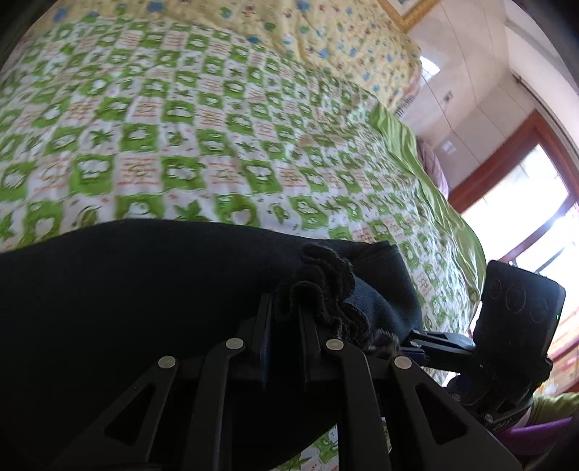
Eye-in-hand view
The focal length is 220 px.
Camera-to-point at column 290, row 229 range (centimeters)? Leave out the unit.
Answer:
19.2
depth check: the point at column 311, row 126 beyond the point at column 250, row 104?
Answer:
Yes.
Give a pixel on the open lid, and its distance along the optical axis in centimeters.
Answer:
Not found.
